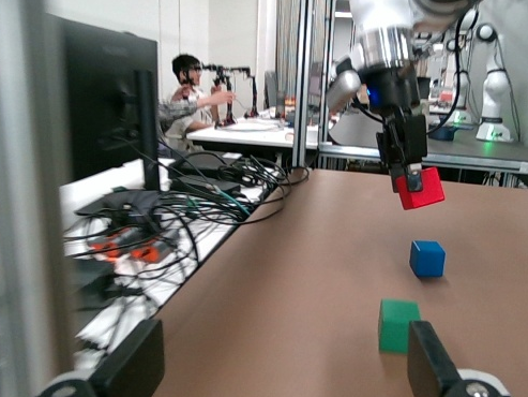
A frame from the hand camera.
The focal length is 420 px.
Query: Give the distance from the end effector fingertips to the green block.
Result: 16.1 inches
